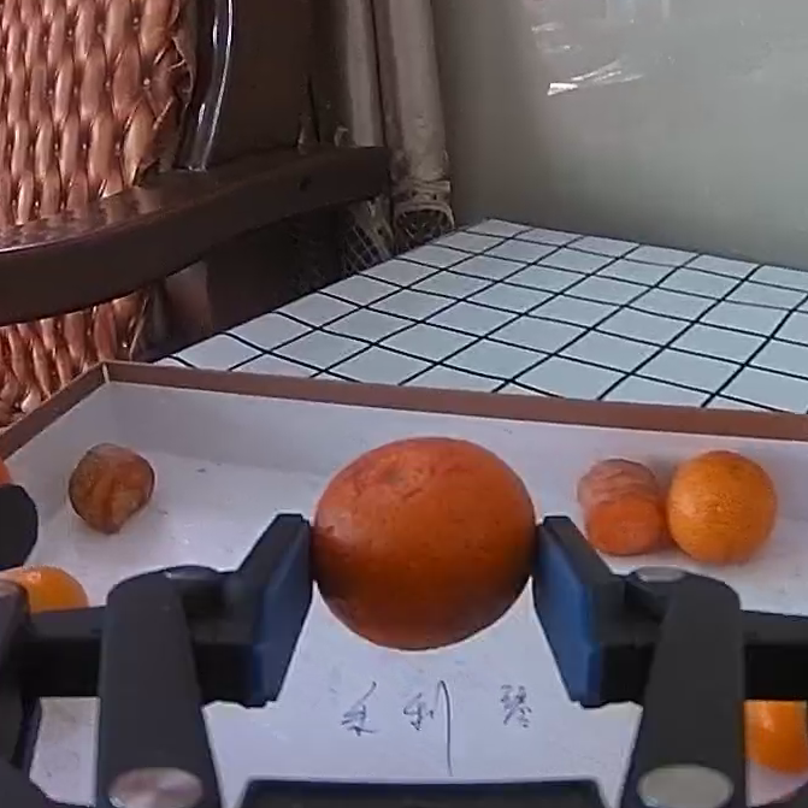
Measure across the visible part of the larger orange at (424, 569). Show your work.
True size ~ 3.4 cm
Endpoints: (424, 438), (424, 648)
Size in pixels = 648 - 438 = 210 px
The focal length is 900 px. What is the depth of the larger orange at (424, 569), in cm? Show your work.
Depth = focal length * true size / size in pixels = 900 * 3.4 / 210 = 14.6 cm
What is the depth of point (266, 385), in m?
0.374
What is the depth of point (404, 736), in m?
0.241
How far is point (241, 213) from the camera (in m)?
0.624
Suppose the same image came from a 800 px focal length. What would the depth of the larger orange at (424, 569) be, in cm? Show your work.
Depth = focal length * true size / size in pixels = 800 * 3.4 / 210 = 13.0 cm
